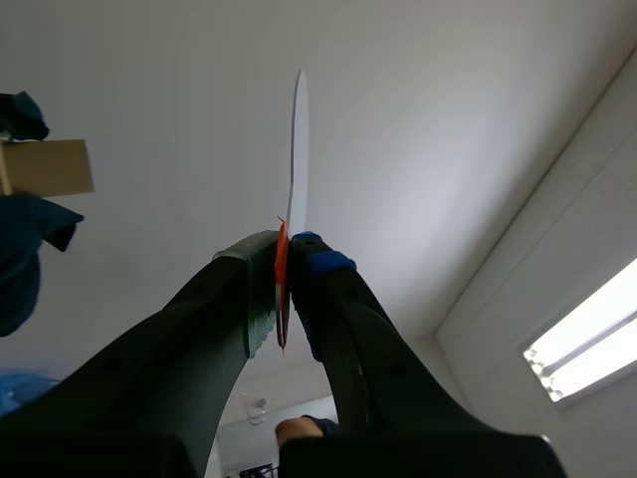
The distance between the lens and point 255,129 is 102.7 cm.
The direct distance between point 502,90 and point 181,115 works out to 89.9 cm.
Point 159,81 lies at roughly 87.0 cm from the camera.
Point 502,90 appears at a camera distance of 113.1 cm.
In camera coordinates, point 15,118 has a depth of 51.4 cm.
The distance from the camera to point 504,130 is 125.2 cm.
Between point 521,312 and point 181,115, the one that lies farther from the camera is point 521,312.
